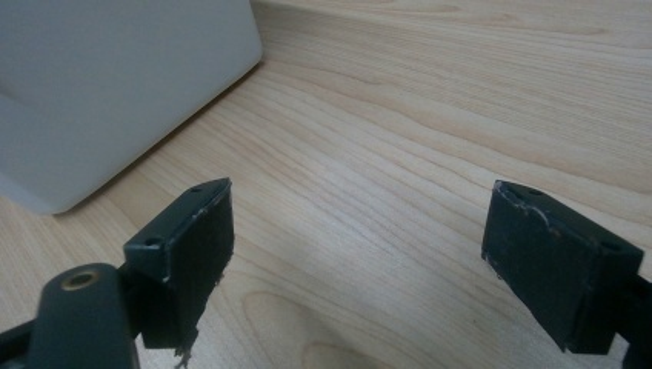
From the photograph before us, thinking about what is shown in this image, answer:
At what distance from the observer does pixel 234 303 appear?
12.3 centimetres

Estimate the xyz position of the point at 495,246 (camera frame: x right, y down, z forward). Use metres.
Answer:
(0.046, 0.017, 0.090)

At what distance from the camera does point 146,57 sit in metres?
0.16

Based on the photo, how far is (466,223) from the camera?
0.418 ft

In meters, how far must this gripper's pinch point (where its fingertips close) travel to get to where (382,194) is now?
0.03

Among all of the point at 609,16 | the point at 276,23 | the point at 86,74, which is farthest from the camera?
the point at 276,23

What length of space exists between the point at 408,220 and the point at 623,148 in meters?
0.09

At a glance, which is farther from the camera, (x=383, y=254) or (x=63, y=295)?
(x=383, y=254)

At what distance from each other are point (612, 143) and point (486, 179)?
55mm

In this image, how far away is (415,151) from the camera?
6.05 inches

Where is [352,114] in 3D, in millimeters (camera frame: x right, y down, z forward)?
(15, -37, 177)

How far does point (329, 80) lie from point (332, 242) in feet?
0.36

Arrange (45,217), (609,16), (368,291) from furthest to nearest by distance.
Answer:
(609,16) → (45,217) → (368,291)

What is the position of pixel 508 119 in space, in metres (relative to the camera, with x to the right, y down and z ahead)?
(0.086, -0.031, 0.156)

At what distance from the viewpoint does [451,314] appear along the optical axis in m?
0.11

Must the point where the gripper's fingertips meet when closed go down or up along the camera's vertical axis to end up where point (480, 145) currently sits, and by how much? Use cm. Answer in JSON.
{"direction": "up", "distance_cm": 2.4}

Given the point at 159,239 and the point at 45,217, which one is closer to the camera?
the point at 159,239

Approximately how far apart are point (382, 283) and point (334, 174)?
0.182 feet

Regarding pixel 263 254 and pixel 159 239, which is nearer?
pixel 159 239

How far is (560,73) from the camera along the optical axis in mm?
170

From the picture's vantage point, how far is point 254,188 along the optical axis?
0.514 feet

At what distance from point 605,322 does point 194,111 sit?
19.7 centimetres

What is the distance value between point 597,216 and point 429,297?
0.07 m

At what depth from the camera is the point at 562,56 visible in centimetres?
17.8

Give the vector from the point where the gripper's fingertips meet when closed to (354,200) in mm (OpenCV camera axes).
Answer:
(3, 0, 30)

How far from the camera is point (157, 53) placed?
0.530ft

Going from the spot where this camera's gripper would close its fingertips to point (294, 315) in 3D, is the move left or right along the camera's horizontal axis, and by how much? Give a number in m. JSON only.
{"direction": "left", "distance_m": 0.020}
